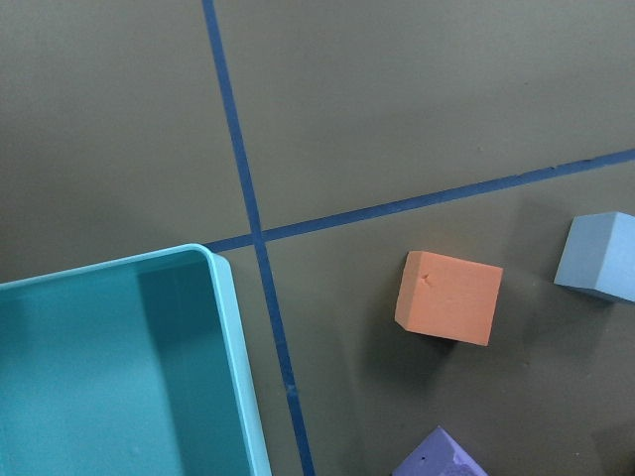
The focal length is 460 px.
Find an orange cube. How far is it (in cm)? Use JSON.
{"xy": [448, 295], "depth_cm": 35.0}
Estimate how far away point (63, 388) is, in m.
0.402
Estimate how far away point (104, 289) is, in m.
0.403
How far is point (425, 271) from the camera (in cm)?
35.0
